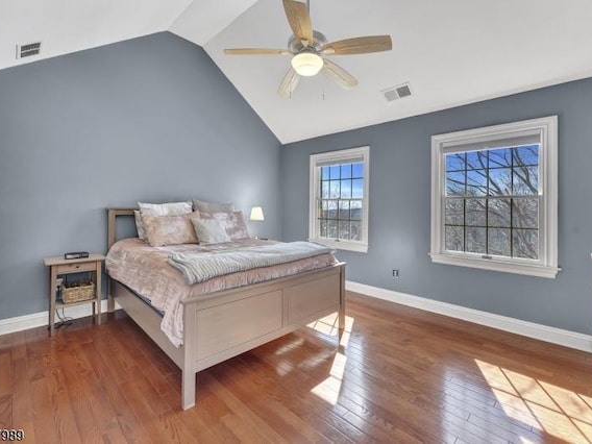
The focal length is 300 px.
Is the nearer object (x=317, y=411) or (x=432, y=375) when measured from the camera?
(x=317, y=411)

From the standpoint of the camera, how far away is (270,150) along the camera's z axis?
539 cm

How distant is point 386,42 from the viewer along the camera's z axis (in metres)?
2.17

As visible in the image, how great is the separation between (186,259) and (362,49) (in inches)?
81.5

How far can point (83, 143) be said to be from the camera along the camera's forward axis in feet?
11.1

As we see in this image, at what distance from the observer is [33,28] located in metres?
2.36

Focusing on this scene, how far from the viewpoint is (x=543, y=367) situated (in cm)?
235

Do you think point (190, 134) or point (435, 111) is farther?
point (190, 134)

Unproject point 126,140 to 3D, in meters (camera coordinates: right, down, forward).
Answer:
(-2.07, -1.00, 3.68)

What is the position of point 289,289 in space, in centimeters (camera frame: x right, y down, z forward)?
(-6, 57, 255)

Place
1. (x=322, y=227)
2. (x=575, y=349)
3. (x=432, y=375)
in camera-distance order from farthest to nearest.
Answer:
(x=322, y=227) > (x=575, y=349) > (x=432, y=375)

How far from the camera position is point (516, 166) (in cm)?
308

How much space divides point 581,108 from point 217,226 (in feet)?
12.5

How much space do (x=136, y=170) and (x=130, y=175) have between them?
93 mm

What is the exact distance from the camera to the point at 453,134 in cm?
341

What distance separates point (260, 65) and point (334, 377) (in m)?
3.85

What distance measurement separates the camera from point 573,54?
248cm

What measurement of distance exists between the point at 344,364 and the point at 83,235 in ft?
10.2

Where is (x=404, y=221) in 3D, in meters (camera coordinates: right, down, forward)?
(1.43, -0.01, 3.89)

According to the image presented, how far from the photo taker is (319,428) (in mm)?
1705

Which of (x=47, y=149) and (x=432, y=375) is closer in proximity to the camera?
(x=432, y=375)

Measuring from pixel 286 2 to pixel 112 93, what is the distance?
2.68 metres

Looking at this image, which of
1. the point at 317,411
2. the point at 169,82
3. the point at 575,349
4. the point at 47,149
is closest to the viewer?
the point at 317,411
